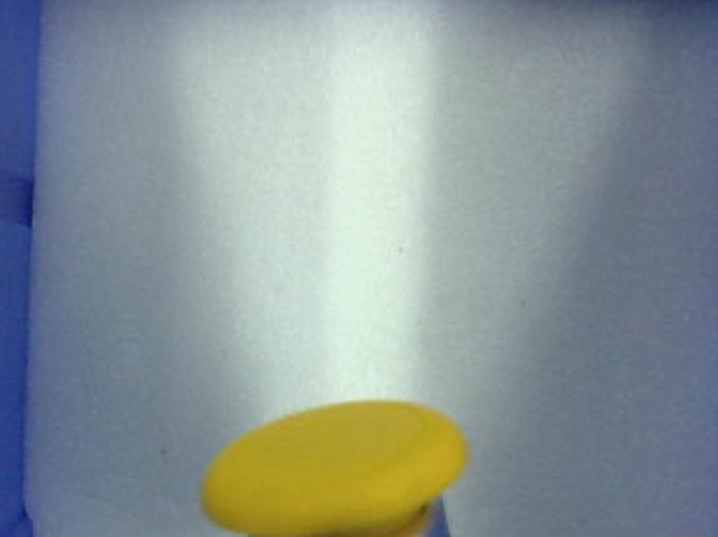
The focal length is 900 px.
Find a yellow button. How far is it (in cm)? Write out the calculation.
Position in the image: (343, 474)
Opposite edges: (202, 499), (466, 455)
Size in pixels = √((466 − 202)² + (499 − 455)²) = 268 px
Real size ≈ 4.0 cm
Depth = focal length × real size ÷ size in pixels = 900 × 4.0 ÷ 268 = 13.4 cm
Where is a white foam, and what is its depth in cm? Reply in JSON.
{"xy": [451, 195], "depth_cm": 21.8}
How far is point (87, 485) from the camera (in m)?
0.219
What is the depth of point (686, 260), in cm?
21.4
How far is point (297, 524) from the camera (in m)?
0.124
